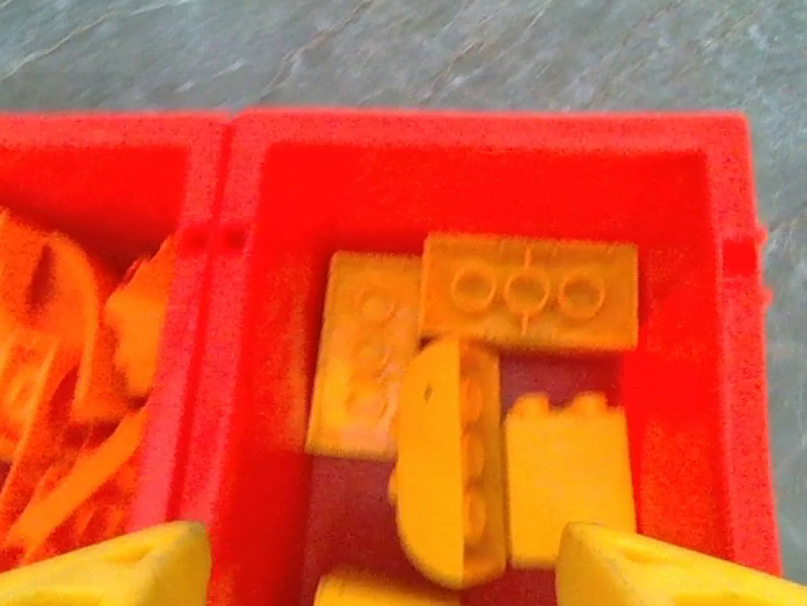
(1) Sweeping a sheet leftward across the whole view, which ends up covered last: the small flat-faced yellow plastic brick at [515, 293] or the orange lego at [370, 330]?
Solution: The orange lego
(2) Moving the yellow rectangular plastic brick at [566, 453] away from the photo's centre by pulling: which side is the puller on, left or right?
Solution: Right
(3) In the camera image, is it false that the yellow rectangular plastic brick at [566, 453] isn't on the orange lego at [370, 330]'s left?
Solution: No
